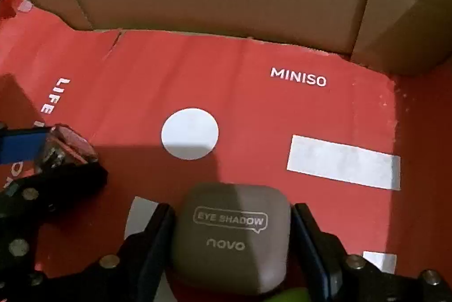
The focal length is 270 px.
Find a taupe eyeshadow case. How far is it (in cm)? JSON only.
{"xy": [230, 237], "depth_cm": 9.9}
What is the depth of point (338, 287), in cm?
6.8
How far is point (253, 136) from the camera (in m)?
0.147
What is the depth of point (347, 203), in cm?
12.7
